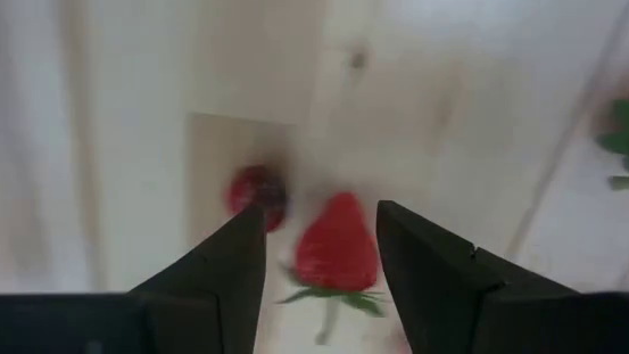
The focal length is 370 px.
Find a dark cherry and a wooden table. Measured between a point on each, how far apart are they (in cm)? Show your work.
Dark cherry: pixel (257, 195), depth ≈ 13.0 cm
Wooden table: pixel (468, 80), depth ≈ 12.0 cm
Offset across the image ≈ 7.9 cm
Depth offset = 13.0 − 12.0 = 1.0 cm
Total distance = √(offset across the image² + depth offset²) = √(7.9² + 1.0²) = 8.0 cm
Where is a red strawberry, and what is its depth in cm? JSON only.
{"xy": [336, 243], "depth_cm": 13.6}
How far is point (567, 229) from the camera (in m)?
0.140
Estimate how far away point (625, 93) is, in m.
0.118
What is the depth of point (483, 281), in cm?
6.1
